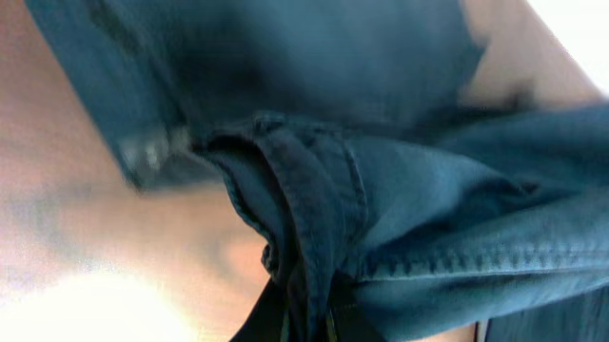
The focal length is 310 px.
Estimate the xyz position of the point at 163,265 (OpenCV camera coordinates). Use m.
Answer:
(-0.104, 0.068, 0.222)

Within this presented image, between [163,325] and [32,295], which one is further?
[163,325]

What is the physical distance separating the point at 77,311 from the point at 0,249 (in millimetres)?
57

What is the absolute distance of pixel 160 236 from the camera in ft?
0.73

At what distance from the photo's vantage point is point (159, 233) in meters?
0.22

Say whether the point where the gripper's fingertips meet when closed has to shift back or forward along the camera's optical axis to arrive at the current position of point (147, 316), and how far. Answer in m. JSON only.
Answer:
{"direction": "forward", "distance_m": 0.119}

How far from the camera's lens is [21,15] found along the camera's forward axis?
0.617ft

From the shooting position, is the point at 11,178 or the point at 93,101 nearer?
the point at 11,178

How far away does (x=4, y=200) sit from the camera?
180mm

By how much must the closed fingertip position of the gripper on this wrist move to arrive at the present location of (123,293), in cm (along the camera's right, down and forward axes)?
(-12.4, 4.9, 11.3)

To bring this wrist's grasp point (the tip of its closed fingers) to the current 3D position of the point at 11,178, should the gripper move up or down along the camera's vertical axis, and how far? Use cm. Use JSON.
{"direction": "up", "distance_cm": 3.0}

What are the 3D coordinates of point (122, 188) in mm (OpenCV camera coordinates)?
(-127, 12, 211)

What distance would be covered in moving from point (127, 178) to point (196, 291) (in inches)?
3.83

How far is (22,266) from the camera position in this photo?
18.2 centimetres

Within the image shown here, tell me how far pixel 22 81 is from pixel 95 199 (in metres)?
0.08

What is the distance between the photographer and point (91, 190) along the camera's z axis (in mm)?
202

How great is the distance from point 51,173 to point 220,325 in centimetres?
15.9

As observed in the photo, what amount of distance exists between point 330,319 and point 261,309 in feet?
0.05

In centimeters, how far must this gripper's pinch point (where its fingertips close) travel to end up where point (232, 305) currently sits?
17.8

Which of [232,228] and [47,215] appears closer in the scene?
[47,215]

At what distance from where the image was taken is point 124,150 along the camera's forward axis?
213 mm

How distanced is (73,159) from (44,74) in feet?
0.18

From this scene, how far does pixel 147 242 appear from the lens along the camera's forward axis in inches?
8.57

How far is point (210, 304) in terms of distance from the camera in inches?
9.34

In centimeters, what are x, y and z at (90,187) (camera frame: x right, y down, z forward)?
(-14.2, 1.1, 20.2)
